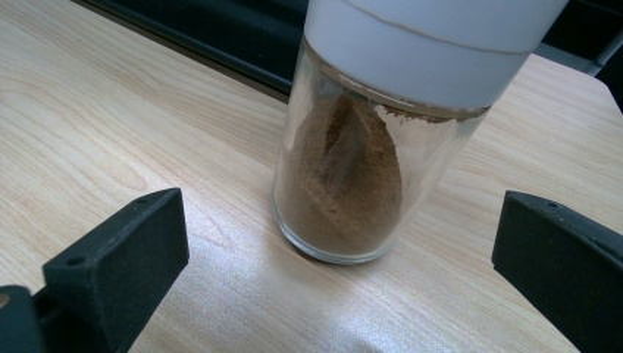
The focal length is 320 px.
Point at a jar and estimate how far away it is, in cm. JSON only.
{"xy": [401, 80], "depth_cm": 7.1}
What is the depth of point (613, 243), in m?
0.062
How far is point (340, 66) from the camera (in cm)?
7.7
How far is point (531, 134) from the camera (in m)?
0.257
